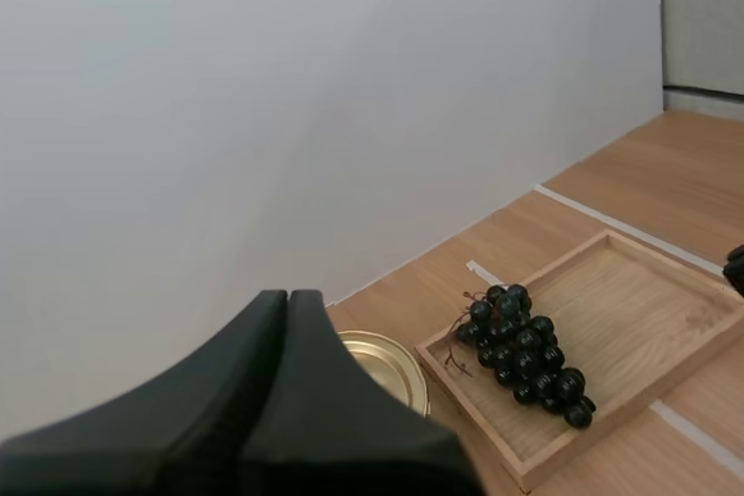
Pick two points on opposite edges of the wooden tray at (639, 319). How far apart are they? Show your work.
Physical size: about 16.5 cm
Edge pixels: (539, 271), (640, 411)
Apparent size = sqrt((640 - 539)^2 + (411 - 271)^2) = 173 px
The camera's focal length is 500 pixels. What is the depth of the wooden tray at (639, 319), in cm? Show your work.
Distance from the camera = focal length * physical size / apparent size = 500 * 16.5 / 173 = 47.7 cm
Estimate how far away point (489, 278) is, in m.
0.589
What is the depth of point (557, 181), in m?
0.705
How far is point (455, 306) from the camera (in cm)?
57.0
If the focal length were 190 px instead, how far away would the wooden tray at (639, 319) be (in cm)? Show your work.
Distance from the camera = focal length * physical size / apparent size = 190 * 16.5 / 173 = 18.1 cm
